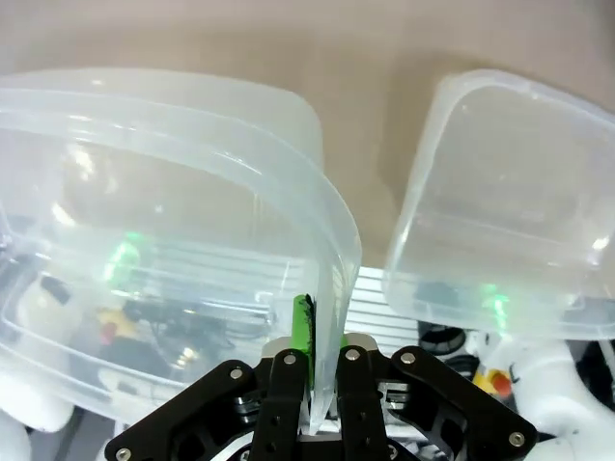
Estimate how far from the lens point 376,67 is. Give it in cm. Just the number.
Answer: 26.2
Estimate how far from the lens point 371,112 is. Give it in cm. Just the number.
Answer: 28.6
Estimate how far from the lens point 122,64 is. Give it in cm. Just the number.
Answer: 28.0
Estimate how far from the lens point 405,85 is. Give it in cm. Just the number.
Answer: 26.7
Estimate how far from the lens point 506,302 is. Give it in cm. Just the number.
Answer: 39.2
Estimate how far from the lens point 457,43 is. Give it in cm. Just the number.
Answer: 23.8
